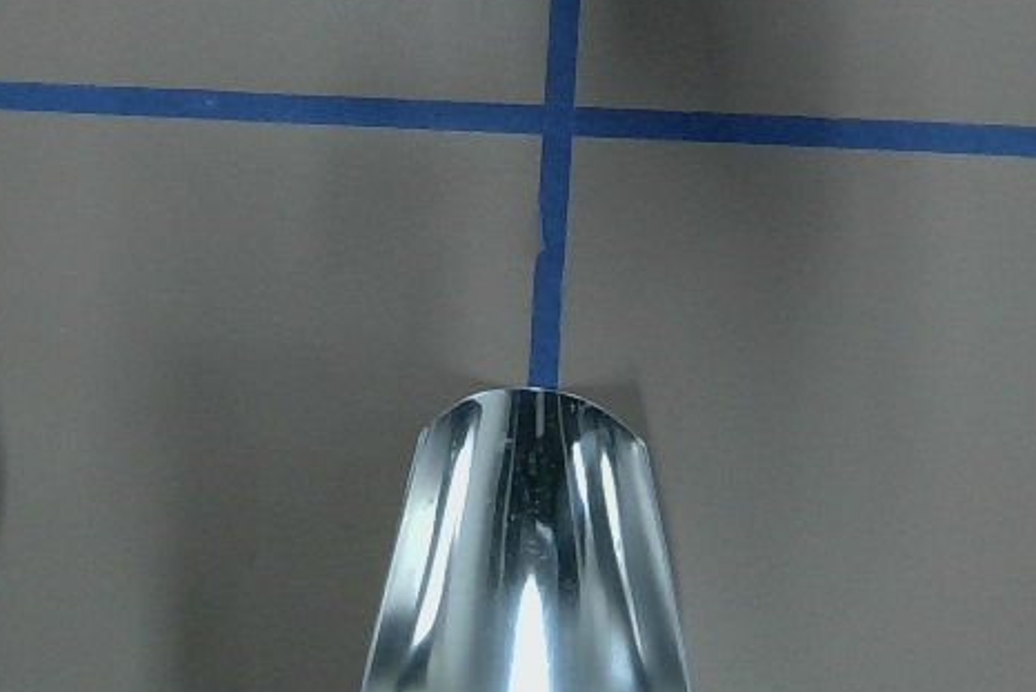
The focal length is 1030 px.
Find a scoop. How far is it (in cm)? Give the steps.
Pixel: (525, 613)
Endpoints: (385, 587), (674, 587)
Size in the image = 674 − 385 = 289 px
Actual size ≈ 9.0 cm
Distance from the camera = focal length × actual size / size in the image = 1030 × 9.0 / 289 = 32.1 cm
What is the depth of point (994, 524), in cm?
33.3
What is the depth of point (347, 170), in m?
0.35
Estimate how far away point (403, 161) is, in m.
0.35
